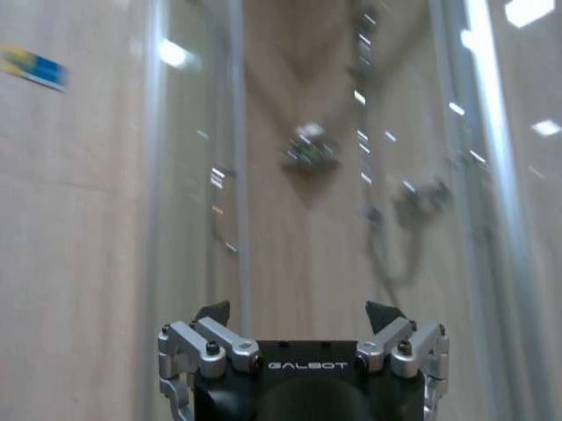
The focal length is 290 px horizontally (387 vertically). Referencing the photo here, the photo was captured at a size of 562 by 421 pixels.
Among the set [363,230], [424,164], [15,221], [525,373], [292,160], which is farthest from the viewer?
[292,160]

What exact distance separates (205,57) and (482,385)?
3.674ft

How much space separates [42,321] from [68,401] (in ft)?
0.484

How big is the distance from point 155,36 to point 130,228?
461 millimetres

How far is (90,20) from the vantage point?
78.3 centimetres

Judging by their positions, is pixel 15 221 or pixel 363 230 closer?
pixel 15 221

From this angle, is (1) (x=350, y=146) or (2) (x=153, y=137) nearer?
(2) (x=153, y=137)

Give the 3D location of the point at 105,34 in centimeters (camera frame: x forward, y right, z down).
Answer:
(80.1, -50.4, -38.4)

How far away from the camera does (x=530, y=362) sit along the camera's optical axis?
695 mm

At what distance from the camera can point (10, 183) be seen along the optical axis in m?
0.628

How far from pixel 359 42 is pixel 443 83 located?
0.340 m

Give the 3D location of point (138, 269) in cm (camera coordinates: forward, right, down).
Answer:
(76.4, -39.2, 11.0)

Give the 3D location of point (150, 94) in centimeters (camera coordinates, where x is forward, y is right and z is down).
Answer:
(85.2, -40.0, -27.3)

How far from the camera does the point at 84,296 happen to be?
68.2cm

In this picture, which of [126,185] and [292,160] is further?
[292,160]

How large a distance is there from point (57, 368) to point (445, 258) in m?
1.055

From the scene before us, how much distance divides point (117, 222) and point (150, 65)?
1.237 ft

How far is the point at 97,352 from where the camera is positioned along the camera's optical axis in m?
0.682

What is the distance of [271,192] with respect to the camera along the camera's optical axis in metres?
1.142

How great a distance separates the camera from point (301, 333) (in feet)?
3.686

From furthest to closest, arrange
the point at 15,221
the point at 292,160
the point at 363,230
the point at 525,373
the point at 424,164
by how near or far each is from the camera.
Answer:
the point at 292,160, the point at 363,230, the point at 424,164, the point at 525,373, the point at 15,221

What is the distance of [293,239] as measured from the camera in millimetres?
1175

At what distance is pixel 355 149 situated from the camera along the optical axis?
114.5 centimetres
